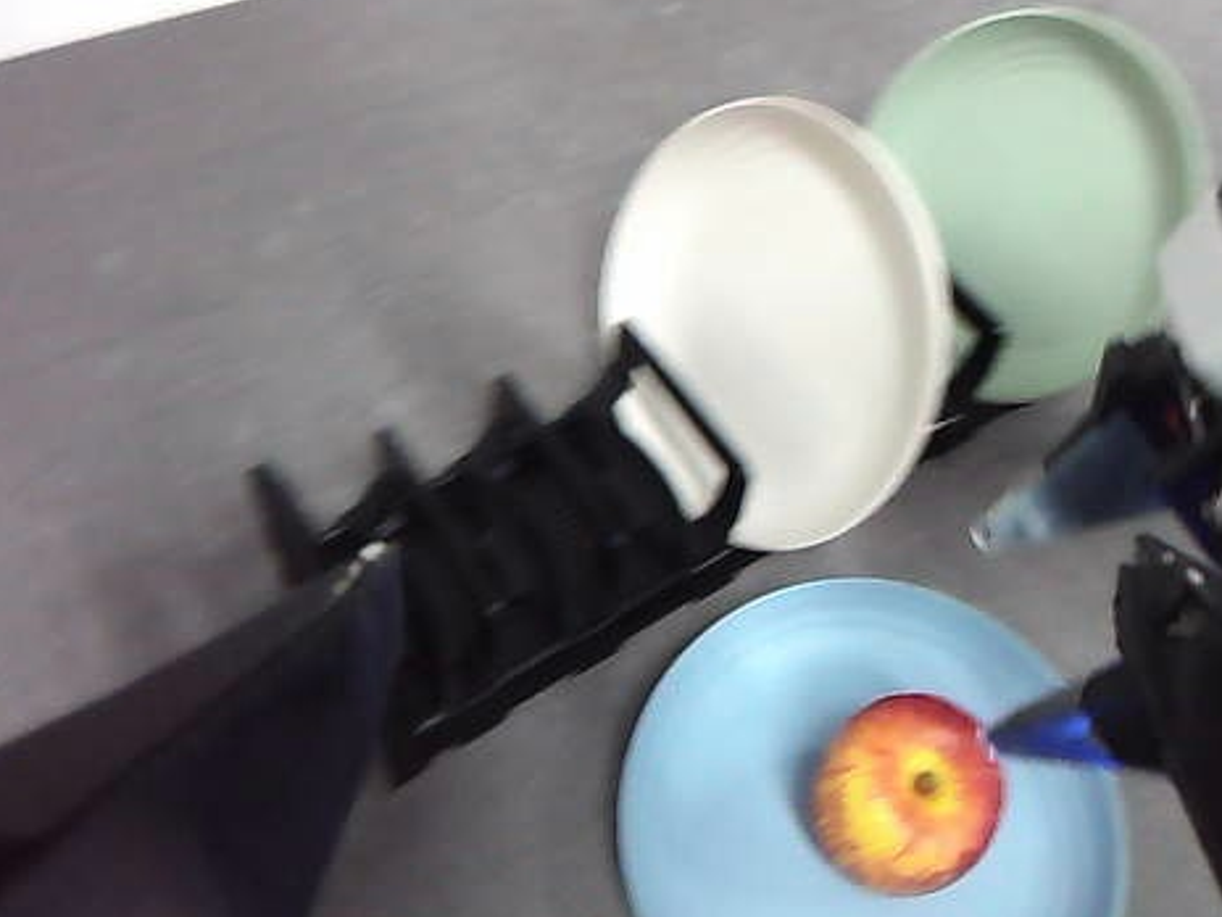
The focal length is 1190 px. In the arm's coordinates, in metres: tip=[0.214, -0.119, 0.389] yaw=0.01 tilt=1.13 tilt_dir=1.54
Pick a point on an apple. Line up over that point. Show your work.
Apple: at (904, 791)
Where the gripper would land: below the picture
Error right in the picture ≈ 0.081 m
Error up in the picture ≈ 0.119 m
Picture right, in the arm's axes = (cos(yaw), sin(yaw)) = (cos(0.01), sin(0.01)) = (1.000, 0.010)
Picture up, in the arm's axes = (-sin(yaw), cos(yaw)) = (-0.010, 1.000)
Move = error right × picture right + error up × picture up = 0.081 × (1.000, 0.010) + 0.119 × (-0.010, 1.000) = (0.080, 0.120) m
New position = tip + move = (0.214, -0.119) + (0.080, 0.120) = (0.294, 0.001) m
Length of the move = √(0.080² + 0.120²) = 0.144 m
Lined up already (within 0.02 m)? 0.144 ≥ 0.02, so no
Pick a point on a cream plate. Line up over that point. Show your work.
Cream plate: at (772, 312)
Where the gripper would land: below the picture
Error right in the picture ≈ 0.028 m
Error up in the picture ≈ 0.331 m
Picture right, in the arm's axes = (cos(yaw), sin(yaw)) = (cos(0.01), sin(0.01)) = (1.000, 0.010)
Picture up, in the arm's axes = (-sin(yaw), cos(yaw)) = (-0.010, 1.000)
Move = error right × picture right + error up × picture up = 0.028 × (1.000, 0.010) + 0.331 × (-0.010, 1.000) = (0.025, 0.331) m
New position = tip + move = (0.214, -0.119) + (0.025, 0.331) = (0.239, 0.212) m
Length of the move = √(0.025² + 0.331²) = 0.332 m
Lined up already (within 0.02 m)? 0.332 ≥ 0.02, so no
